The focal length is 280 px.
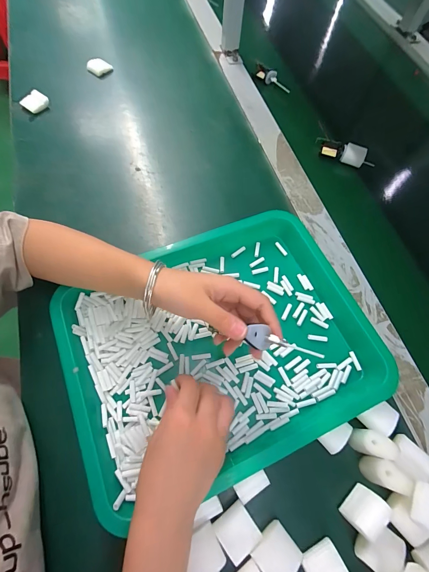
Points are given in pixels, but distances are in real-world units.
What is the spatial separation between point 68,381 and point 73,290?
101 millimetres

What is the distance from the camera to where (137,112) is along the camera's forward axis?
49.6cm

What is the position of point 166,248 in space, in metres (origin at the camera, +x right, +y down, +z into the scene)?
(-0.060, -0.047, 0.353)

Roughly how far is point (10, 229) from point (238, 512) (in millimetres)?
359

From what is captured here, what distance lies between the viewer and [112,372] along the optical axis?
0.308 metres

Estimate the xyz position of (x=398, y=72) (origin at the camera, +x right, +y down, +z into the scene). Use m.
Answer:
(0.477, -0.553, 0.725)

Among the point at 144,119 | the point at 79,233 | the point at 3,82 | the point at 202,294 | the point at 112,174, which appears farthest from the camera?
the point at 3,82

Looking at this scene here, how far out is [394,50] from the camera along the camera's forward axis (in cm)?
70.4

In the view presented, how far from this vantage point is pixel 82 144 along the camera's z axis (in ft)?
1.486

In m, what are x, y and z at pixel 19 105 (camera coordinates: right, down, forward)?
(-0.334, -0.310, 0.478)

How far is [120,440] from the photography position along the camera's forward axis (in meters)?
0.279

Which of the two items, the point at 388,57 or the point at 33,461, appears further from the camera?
the point at 388,57

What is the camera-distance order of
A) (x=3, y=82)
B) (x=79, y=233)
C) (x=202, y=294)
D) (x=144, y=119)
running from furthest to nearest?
(x=3, y=82) > (x=144, y=119) > (x=79, y=233) > (x=202, y=294)

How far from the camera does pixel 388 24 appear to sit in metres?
0.675

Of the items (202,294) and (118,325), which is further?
(118,325)

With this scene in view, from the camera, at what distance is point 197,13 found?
2.318 feet

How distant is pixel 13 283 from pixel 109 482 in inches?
8.93

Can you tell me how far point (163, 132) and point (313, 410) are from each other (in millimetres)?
477

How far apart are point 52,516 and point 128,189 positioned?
1.332ft

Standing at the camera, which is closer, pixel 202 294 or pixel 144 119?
pixel 202 294

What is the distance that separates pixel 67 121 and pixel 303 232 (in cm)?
43.9

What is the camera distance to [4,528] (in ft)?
0.678

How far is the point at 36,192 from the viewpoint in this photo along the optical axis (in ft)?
1.350
